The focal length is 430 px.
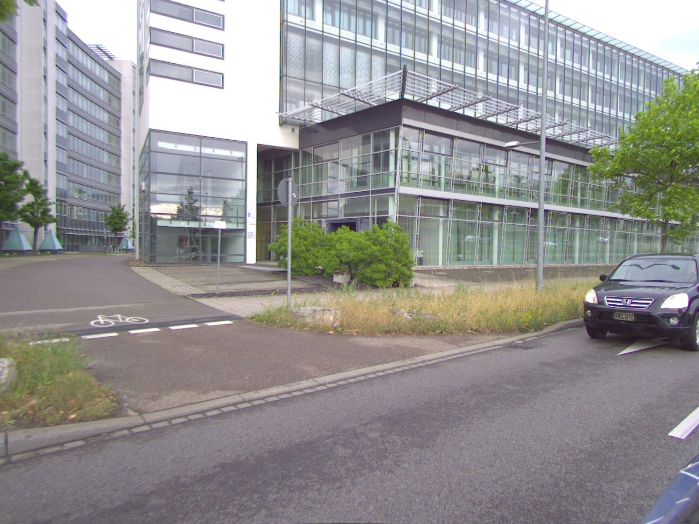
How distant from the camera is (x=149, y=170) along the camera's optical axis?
2483 centimetres

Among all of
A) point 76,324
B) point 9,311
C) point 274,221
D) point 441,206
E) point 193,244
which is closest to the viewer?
point 76,324

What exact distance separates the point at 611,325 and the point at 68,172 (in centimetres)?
7549

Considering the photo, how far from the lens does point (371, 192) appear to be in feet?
81.5

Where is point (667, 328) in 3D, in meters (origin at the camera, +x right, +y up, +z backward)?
(5.40, -1.09, -7.43)

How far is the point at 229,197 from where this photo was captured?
2714 cm

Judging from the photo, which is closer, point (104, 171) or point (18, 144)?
point (18, 144)

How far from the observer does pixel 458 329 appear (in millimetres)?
8657

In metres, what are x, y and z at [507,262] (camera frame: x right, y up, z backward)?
(11.13, -0.02, -30.68)

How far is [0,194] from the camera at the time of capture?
38.2 metres

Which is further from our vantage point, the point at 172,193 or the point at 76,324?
the point at 172,193

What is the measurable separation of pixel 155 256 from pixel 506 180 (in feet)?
74.1

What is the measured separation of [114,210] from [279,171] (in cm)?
4796

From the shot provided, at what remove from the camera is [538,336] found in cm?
870

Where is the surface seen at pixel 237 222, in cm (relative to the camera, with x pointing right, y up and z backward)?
(-721, 243, -2789)

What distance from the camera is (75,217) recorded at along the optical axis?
221 ft

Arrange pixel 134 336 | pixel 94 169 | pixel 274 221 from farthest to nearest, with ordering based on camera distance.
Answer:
pixel 94 169 → pixel 274 221 → pixel 134 336

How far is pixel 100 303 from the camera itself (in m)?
10.5

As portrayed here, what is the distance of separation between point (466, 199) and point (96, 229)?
6899 centimetres

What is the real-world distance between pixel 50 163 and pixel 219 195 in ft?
131

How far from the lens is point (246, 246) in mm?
27684

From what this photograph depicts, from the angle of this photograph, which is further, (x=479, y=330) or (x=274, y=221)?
(x=274, y=221)

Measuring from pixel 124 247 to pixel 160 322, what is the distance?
243 feet
